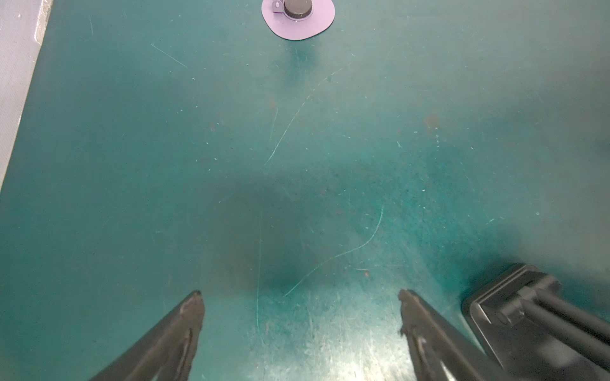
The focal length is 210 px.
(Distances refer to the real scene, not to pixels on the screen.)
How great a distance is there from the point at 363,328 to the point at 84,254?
0.760ft

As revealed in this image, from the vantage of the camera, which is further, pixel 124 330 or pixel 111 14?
pixel 111 14

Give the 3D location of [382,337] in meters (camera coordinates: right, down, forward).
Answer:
(0.061, 0.107, 0.159)

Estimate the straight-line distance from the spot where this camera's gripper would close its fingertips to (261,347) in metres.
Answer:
0.093

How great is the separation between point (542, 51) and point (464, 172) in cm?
17.6

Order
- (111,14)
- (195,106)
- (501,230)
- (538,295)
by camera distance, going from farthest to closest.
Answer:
1. (111,14)
2. (195,106)
3. (501,230)
4. (538,295)

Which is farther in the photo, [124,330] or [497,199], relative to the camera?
[497,199]

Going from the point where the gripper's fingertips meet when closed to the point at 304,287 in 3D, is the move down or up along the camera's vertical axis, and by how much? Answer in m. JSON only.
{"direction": "down", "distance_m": 0.024}

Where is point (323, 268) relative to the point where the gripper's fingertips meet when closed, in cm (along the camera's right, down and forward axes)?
(1.8, 1.2, 7.9)

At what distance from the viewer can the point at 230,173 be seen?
196 millimetres

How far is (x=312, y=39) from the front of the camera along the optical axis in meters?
0.240

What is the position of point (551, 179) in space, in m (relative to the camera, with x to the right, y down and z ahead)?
(0.226, -0.005, 0.194)

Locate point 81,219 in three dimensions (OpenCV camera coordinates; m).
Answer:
(-0.191, 0.027, 0.184)

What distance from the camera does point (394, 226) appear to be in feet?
0.597

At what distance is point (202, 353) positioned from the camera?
157 millimetres

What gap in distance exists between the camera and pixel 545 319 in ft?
0.472

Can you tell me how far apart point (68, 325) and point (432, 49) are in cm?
40.8

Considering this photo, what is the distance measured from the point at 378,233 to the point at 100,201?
0.244 m

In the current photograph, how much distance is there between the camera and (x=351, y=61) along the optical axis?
0.231m

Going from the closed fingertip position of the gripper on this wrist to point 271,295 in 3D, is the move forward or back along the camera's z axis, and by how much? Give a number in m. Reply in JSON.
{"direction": "forward", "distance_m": 0.074}

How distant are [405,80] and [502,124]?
101 mm

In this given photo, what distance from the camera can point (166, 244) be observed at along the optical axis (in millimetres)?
179

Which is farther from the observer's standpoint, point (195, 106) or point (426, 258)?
point (195, 106)

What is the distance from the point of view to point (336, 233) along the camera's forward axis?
18.1cm

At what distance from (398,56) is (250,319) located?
279mm

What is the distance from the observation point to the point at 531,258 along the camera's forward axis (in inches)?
6.89

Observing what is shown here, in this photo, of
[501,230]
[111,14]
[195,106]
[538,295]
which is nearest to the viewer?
[538,295]
